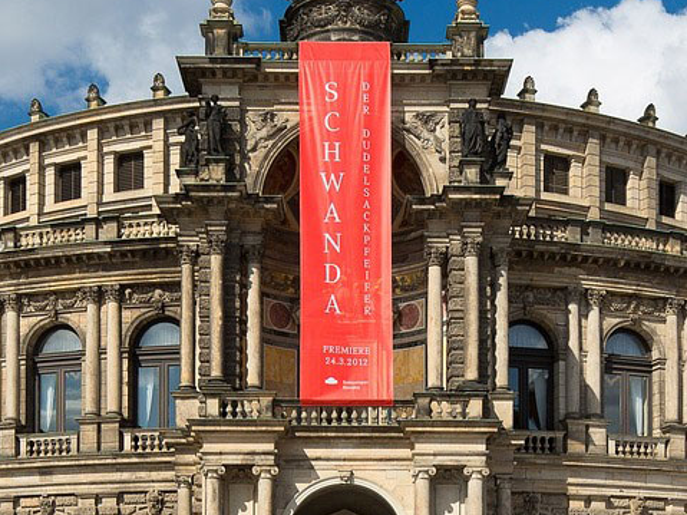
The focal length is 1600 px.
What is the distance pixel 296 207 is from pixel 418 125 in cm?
539

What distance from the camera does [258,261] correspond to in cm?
5122

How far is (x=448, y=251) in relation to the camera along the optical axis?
5095cm

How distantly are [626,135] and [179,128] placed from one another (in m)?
17.7

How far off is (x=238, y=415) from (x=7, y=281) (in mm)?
14588

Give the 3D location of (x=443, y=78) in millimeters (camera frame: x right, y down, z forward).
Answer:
(3260, -5808, 51935)

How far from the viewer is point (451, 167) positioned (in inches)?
2022

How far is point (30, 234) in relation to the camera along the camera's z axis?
198ft

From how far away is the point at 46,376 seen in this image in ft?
195

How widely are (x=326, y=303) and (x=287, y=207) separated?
225 inches

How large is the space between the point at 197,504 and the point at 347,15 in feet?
63.0

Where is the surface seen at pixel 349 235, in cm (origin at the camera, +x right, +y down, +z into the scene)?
(18, -67, 5038)

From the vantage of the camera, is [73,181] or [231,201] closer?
[231,201]

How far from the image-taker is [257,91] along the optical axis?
52.1m

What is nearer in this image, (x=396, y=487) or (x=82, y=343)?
(x=396, y=487)

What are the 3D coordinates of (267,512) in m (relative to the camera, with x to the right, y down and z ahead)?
(-2.28, 7.67, 47.75)

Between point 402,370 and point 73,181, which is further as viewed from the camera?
point 73,181

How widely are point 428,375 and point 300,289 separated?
5851 millimetres

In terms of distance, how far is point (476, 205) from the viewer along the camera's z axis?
50388 millimetres

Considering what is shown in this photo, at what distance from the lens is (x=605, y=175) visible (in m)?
64.0

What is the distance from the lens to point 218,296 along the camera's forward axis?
165ft
